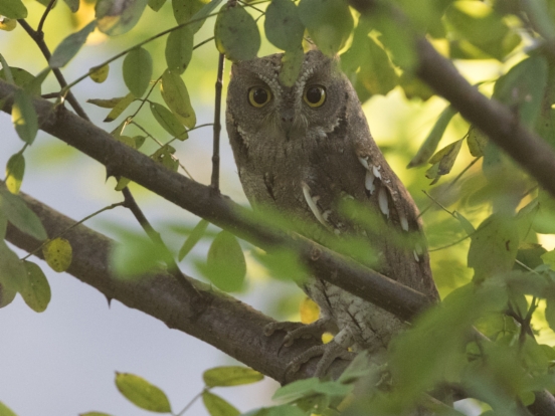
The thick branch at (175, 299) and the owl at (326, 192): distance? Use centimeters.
9.9 centimeters

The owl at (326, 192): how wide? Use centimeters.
7.9 centimeters

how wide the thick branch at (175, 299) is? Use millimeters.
25 millimeters

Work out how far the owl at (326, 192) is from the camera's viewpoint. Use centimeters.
56.3 centimeters

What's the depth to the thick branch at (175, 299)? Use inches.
21.2 inches

